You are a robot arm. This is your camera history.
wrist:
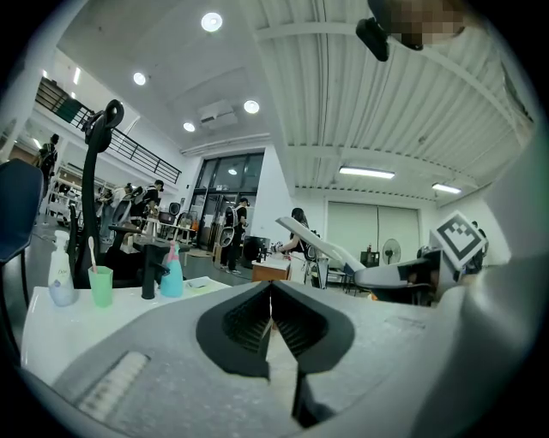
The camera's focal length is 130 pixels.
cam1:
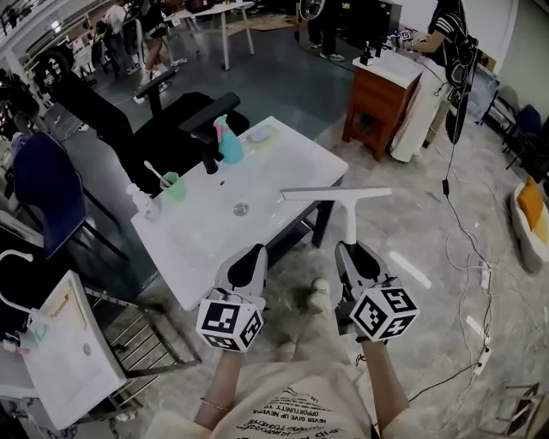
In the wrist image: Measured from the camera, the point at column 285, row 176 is three hundred ten centimetres away.
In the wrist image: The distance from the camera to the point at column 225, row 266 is two hundred seventy-five centimetres.
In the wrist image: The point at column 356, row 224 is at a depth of three hundred sixty-five centimetres.
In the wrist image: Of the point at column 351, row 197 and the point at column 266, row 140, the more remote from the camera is the point at column 266, row 140.
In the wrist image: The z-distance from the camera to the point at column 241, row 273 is two hundred fifty-nine centimetres.
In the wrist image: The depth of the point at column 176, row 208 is two hundred nineteen centimetres.
